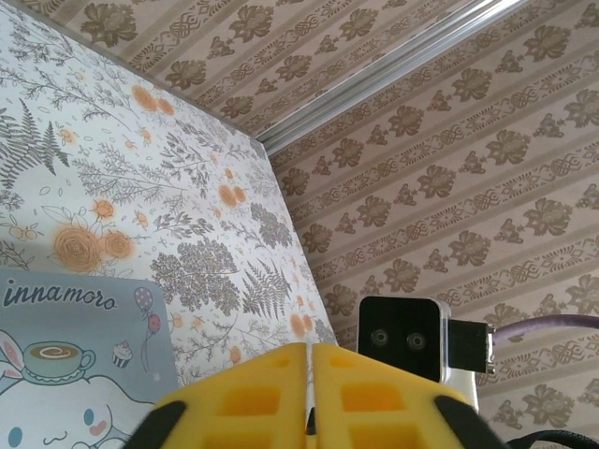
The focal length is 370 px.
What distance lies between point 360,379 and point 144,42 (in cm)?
57.7

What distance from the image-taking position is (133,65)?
53.8 centimetres

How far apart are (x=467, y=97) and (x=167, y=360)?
2.253 ft

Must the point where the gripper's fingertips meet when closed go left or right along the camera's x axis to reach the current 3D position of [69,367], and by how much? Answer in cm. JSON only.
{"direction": "left", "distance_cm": 13.0}

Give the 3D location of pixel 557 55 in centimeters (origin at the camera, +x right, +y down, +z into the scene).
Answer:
(44.8, -29.9, 63.5)

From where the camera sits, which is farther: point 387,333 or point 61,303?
point 61,303

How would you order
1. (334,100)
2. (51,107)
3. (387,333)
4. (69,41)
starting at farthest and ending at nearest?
(334,100) → (69,41) → (51,107) → (387,333)

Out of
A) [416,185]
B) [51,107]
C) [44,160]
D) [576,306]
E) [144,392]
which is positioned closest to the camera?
[144,392]

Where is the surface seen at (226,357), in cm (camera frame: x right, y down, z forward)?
(-8.8, 15.4, 42.0)

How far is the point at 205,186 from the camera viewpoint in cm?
53.8

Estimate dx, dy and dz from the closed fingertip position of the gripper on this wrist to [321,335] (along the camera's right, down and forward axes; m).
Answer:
(0.032, 0.164, 0.563)

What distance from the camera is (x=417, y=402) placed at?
6.2 centimetres

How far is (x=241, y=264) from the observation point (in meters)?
0.534

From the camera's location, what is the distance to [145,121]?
481mm

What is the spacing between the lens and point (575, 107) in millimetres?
615

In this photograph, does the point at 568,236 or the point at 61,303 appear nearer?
the point at 61,303

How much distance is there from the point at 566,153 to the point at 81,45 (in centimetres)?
74.3

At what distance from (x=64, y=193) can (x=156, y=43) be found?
30.2 cm

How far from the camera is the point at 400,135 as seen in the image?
29.10 inches

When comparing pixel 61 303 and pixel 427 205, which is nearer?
pixel 61 303

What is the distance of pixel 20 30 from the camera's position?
0.366 metres

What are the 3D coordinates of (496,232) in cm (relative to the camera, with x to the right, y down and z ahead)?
(34.5, 1.3, 64.6)

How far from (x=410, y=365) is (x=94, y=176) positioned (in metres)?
0.349

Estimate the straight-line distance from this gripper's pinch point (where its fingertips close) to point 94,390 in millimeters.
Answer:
174

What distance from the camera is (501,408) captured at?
61.8 cm

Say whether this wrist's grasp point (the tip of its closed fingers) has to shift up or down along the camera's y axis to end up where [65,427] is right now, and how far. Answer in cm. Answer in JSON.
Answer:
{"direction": "down", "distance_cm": 6.9}

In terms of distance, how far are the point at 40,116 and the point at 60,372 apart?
10.37 inches
